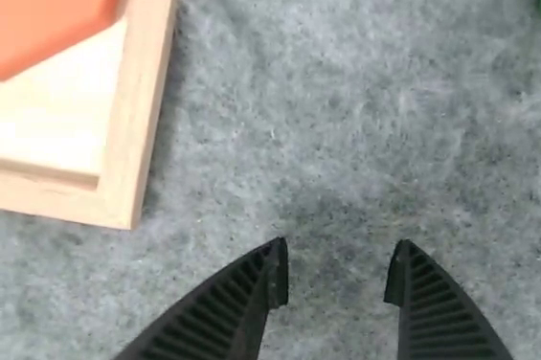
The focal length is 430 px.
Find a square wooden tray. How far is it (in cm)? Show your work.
Position in the image: (79, 114)
Opposite edges: (27, 70), (160, 93)
Size in pixels = √((160 - 27)² + (93 - 70)²) = 135 px
True size ≈ 3.9 cm
Distance = focal length × true size / size in pixels = 430 × 3.9 / 135 = 12.4 cm
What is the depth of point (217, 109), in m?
0.134
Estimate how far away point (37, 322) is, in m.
0.133
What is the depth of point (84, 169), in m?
0.131
